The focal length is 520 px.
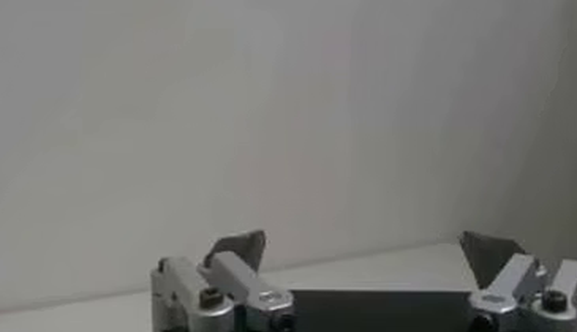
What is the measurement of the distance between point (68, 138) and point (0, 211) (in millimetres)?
102

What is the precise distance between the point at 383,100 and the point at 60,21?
36.5cm

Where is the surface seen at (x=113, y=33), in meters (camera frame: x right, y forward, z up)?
(-0.186, 0.563, 0.142)

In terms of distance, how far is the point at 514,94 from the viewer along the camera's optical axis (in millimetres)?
638

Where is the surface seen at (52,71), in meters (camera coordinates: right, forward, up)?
(-0.247, 0.564, 0.100)

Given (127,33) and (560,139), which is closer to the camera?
(127,33)

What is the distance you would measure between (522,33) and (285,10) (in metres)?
0.31

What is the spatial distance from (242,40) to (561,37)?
413 millimetres

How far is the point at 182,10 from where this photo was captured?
1.855ft

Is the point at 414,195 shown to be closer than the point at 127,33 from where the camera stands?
No

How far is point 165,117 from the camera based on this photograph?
58.5 centimetres

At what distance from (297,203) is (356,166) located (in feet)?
0.27

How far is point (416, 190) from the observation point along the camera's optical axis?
2.108ft

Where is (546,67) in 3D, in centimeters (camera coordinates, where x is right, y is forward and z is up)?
(33.6, 63.6, 12.8)

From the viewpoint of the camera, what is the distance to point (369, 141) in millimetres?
622

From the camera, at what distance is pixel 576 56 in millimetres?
639

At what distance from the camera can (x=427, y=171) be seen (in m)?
0.64

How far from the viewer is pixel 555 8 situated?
62.4cm

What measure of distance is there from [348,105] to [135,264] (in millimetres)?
301

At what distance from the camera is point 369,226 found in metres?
0.64
